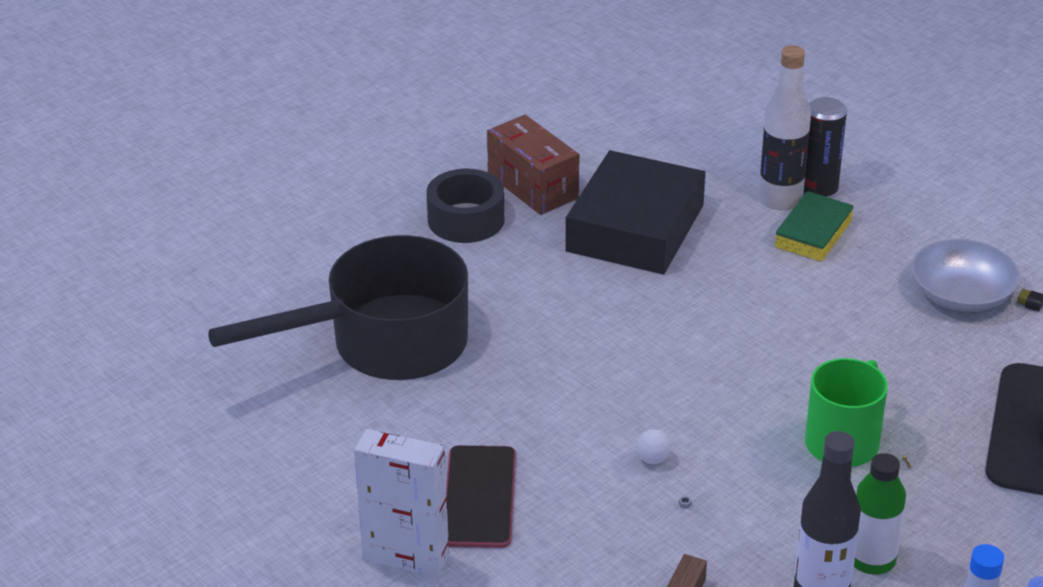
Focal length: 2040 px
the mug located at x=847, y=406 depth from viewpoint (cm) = 229
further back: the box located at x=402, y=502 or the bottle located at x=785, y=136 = bottle
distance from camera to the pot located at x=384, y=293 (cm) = 259
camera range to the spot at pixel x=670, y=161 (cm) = 283
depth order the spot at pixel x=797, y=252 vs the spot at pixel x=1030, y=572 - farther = spot at pixel x=797, y=252
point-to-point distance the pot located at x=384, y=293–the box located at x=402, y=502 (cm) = 49
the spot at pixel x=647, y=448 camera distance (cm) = 233
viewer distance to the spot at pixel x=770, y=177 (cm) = 272
